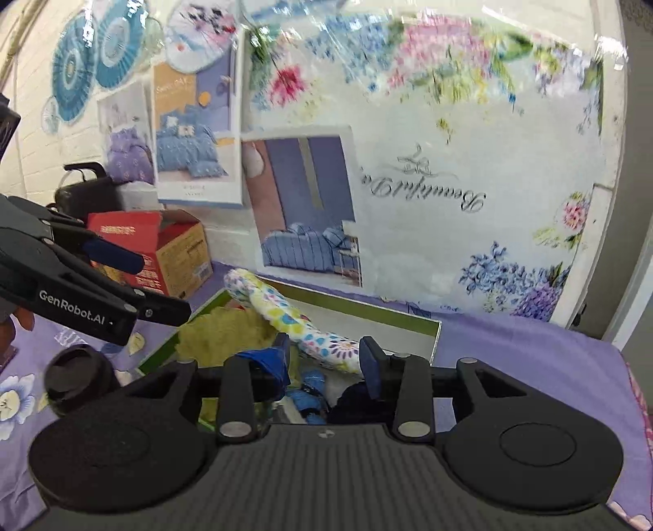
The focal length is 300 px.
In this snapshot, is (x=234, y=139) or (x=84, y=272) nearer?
(x=84, y=272)

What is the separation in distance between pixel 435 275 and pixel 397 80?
0.251 metres

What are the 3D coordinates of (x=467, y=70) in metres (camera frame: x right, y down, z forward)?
(0.152, -0.213, 0.256)

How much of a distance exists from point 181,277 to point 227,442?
1.521 feet

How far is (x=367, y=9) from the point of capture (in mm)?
265

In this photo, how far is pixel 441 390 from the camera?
0.083m

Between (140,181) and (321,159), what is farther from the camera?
(140,181)

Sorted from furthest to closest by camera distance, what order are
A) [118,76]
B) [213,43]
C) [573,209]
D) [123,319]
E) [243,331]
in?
[118,76], [213,43], [573,209], [243,331], [123,319]

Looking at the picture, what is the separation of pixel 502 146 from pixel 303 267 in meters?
0.328

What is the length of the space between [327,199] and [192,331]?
0.224m

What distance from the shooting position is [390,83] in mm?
294

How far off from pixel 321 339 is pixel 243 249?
31.3 cm

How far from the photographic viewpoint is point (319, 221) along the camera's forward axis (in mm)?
406

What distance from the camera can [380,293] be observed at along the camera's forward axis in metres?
0.432

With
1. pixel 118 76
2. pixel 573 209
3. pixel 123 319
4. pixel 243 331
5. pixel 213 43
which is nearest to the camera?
pixel 123 319

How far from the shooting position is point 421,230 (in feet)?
1.213

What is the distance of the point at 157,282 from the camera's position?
0.426 meters

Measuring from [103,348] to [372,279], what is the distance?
0.425 metres

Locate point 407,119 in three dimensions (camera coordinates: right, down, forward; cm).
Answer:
(9.0, -16.5, 30.8)

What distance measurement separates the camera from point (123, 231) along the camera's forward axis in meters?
0.418

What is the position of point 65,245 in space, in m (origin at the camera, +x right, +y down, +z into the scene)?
(-0.187, -0.015, 0.158)

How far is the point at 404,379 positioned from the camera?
0.078 meters

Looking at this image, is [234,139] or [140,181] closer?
[234,139]
